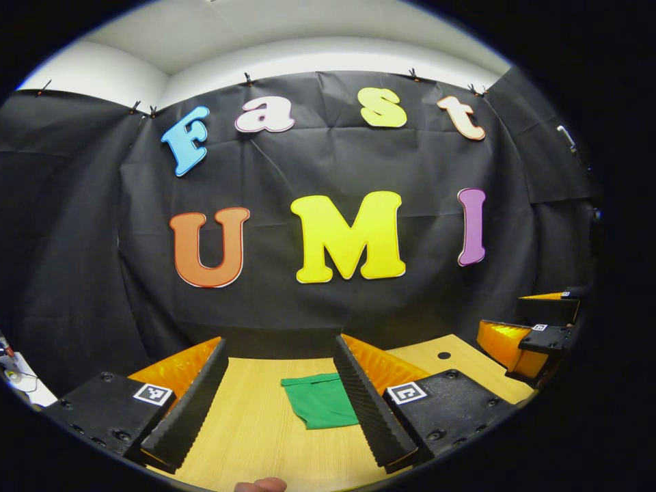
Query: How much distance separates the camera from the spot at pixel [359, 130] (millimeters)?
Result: 292 mm
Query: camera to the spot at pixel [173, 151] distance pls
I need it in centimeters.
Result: 29 cm
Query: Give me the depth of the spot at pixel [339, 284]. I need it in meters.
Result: 0.31 m
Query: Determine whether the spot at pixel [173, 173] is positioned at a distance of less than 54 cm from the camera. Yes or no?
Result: yes
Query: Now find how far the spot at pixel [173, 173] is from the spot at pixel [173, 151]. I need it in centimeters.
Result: 5 cm
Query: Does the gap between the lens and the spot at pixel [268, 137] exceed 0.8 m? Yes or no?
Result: no
